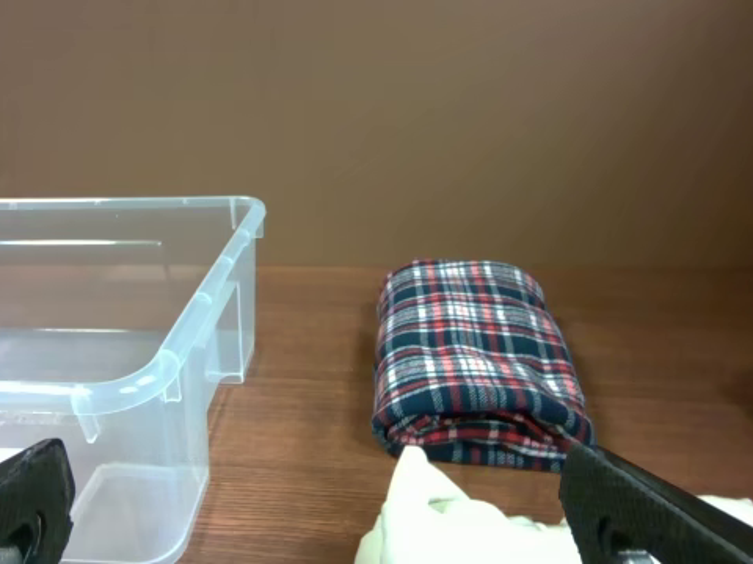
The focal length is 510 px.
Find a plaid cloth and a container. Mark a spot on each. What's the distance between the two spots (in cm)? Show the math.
Plaid cloth: at (479, 392), depth: about 32.3 cm
Container: at (43, 320), depth: about 50.3 cm
Difference in the image plane: about 38.1 cm
Depth difference = 50.3 - 32.3 = 18.0 cm
Distance = sqrt(difference in the image plane^2 + depth difference^2) = sqrt(38.1^2 + 18.0^2) = 42.1 cm
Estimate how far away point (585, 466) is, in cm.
8.9
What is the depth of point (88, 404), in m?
0.224
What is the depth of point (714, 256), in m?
0.603
